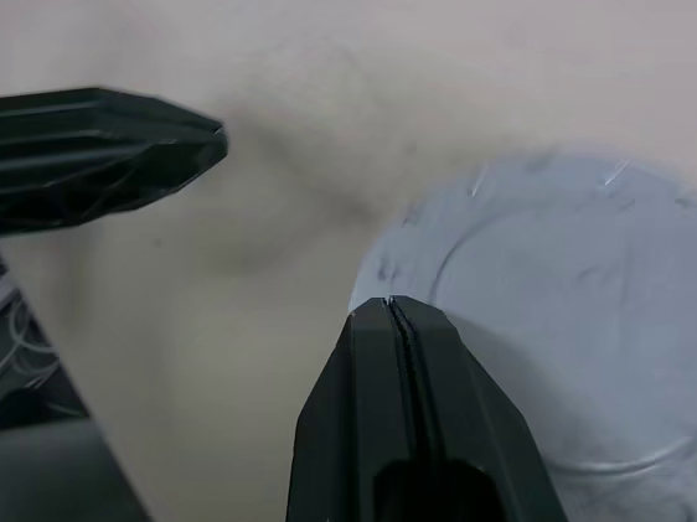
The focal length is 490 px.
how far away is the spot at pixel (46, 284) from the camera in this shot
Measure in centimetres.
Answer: ~19 centimetres
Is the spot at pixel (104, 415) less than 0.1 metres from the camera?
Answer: no
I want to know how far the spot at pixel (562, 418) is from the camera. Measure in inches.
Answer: ~3 inches
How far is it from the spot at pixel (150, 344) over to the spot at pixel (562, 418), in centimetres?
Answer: ~13 centimetres
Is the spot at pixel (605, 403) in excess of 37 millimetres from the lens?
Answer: yes
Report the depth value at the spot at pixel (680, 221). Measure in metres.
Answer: ~0.10 metres
